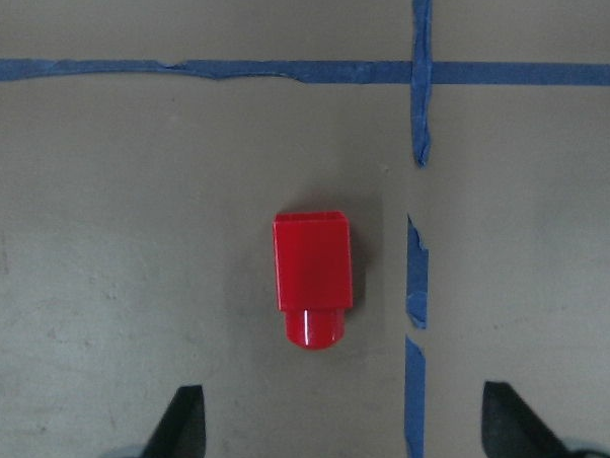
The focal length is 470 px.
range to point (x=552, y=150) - 21.9 centimetres
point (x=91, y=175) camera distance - 21.5 centimetres
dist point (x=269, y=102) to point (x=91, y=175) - 8.7 centimetres
